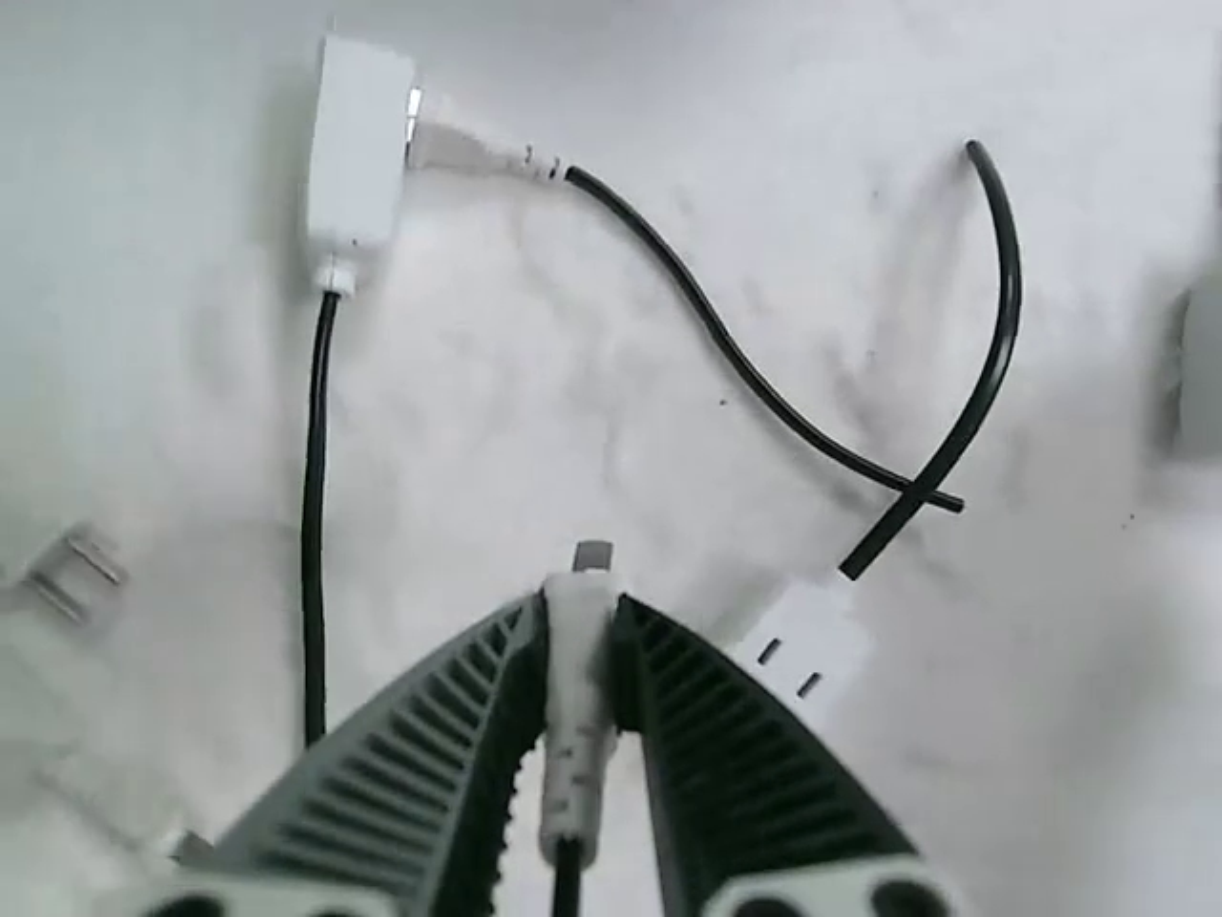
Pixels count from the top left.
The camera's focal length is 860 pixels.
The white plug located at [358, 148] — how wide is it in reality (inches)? About 0.7 in.
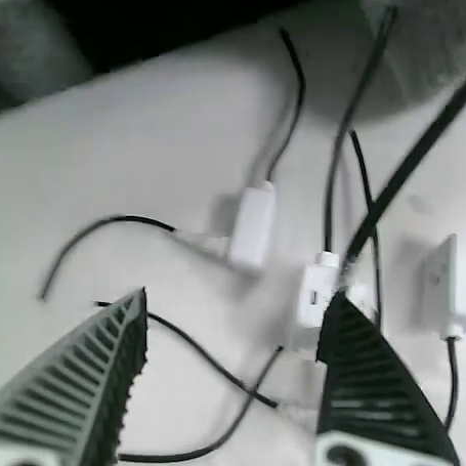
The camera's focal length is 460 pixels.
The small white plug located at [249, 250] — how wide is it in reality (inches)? About 0.9 in.
